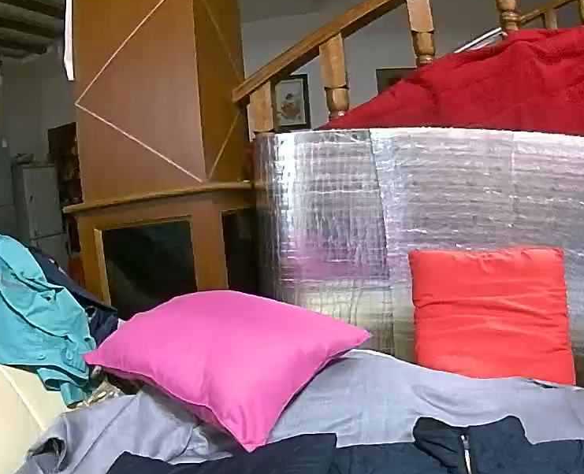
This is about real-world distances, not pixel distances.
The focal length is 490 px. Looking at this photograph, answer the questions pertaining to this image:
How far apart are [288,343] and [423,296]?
45.4 cm

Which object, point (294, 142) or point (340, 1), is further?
point (340, 1)

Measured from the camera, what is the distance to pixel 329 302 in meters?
1.281

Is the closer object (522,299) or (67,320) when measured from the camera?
(67,320)

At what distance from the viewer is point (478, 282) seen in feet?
3.573

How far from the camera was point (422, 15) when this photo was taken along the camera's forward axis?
1190 millimetres

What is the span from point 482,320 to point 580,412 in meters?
0.326

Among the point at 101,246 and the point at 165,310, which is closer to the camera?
the point at 165,310

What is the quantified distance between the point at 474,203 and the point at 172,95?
2.520ft

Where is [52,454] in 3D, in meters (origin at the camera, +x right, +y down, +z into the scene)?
(-0.372, 0.317, 0.620)

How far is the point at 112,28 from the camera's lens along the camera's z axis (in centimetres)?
111.9

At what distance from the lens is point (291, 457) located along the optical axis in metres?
0.565

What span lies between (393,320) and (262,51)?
3682 mm

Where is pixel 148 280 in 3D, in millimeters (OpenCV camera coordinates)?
(-366, 103, 1200)

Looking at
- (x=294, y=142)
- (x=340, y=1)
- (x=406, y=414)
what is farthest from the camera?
(x=340, y=1)

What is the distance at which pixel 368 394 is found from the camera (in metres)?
0.812

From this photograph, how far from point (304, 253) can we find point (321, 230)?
79 millimetres

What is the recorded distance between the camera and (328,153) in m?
1.219

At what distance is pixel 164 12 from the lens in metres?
1.087

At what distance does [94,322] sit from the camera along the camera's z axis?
96.0 centimetres

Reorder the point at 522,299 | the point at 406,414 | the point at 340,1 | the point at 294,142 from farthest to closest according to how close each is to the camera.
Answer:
the point at 340,1, the point at 294,142, the point at 522,299, the point at 406,414

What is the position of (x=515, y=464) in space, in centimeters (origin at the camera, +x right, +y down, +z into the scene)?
(31.6, 29.4, 55.9)

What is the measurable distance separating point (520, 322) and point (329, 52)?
33.00 inches
